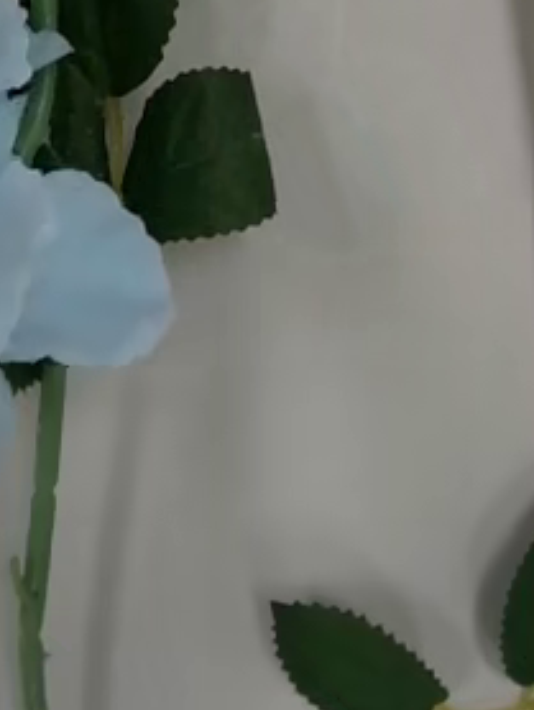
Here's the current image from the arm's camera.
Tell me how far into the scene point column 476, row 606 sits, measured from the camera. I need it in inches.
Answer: 9.5 in
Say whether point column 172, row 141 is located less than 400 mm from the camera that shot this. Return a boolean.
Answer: True
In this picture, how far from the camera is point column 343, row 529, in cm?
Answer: 23.5 cm
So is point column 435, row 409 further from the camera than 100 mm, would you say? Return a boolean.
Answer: True
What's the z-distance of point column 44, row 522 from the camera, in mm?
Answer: 232 mm
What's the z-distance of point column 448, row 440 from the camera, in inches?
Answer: 9.1 in
